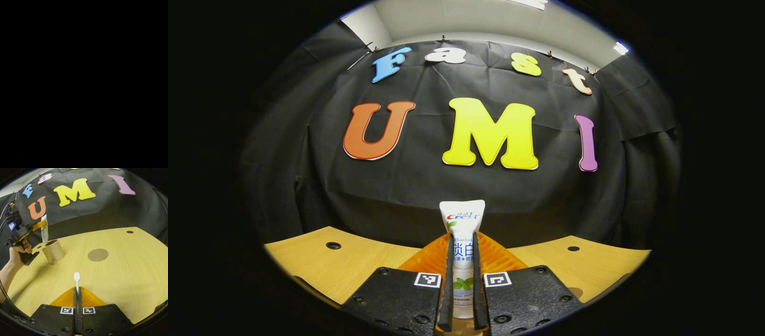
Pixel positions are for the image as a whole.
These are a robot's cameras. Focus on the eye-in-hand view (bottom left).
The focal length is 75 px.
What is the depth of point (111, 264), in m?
0.262
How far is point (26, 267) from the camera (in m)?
0.439
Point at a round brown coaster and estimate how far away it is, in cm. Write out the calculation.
Location: (98, 254)
Edge pixels: (87, 254), (108, 254)
Span in the image = 108 - 87 = 21 px
Real span: about 9.8 cm
Distance = focal length * real span / span in the image = 75 * 9.8 / 21 = 35.0 cm
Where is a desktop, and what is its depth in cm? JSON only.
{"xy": [127, 273], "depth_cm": 20.4}
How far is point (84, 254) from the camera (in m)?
0.373
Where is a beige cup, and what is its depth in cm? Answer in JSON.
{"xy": [55, 249], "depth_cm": 35.2}
